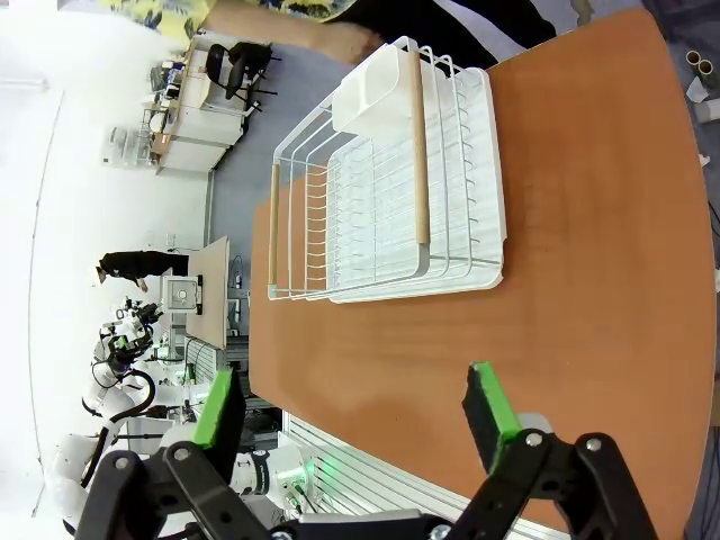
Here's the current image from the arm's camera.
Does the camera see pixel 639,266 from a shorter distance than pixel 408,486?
yes
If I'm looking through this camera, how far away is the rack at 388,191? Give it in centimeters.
69.9 cm.
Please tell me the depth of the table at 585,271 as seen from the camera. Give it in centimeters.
It's 39.3 cm away.
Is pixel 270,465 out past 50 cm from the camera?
yes
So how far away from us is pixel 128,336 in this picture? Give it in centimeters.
106.9 cm, roughly.
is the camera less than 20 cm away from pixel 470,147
no
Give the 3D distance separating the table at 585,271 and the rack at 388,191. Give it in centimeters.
38.8 cm or so.
